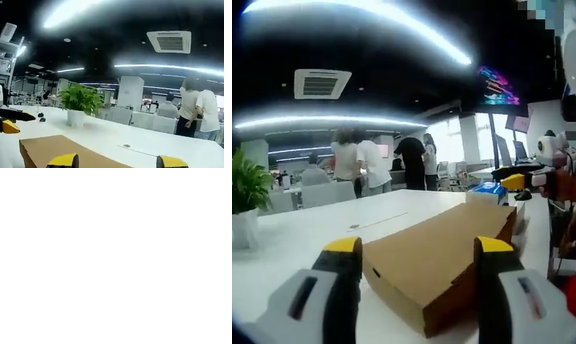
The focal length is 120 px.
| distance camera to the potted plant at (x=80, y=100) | 80 centimetres |
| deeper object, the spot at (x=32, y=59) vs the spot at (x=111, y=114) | The spot at (x=32, y=59) |
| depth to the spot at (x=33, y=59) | 428 centimetres |
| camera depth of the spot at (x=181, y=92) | 174 centimetres |
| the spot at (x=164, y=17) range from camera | 176 centimetres |
